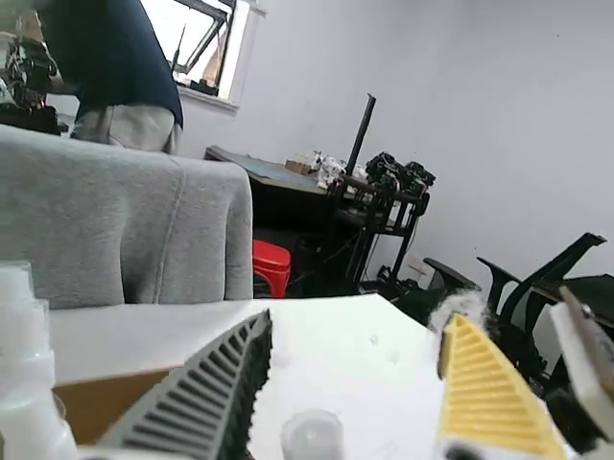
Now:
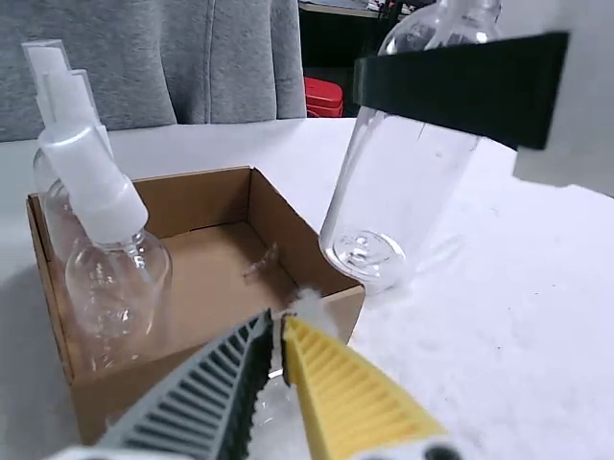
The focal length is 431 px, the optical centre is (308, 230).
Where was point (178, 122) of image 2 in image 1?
[126, 301]
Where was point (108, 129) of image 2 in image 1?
[53, 309]
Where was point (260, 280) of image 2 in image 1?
out of view
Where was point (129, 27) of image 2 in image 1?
[95, 224]
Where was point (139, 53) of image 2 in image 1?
[100, 245]
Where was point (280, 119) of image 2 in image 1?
[227, 300]
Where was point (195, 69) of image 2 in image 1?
[151, 256]
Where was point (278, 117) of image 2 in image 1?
[225, 298]
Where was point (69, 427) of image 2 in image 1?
out of view
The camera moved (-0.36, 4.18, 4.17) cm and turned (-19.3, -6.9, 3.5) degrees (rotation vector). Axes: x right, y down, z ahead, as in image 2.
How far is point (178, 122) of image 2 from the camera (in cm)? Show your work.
Same point in image 1: (126, 301)
Lens distortion: small
With the camera's turn undone = (126, 301) rotated by (19.3, 6.9, -3.5) degrees = (185, 163)
Disparity in y = 163 - 122 = 41 px
Pixels from centre = 163 - 230 = -67 px
Depth = (focal length × move down - pixels from centre × move ahead) / disparity = (431 × 4.18 - (-67) × 4.17) / 41 = (1801.58 - (-279.39)) / 41 = 2080.97 / 41 = 50.8 cm
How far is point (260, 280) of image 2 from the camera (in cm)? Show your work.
Same point in image 1: out of view, so can't triangulate
Estimated depth ≈ 30.7 cm
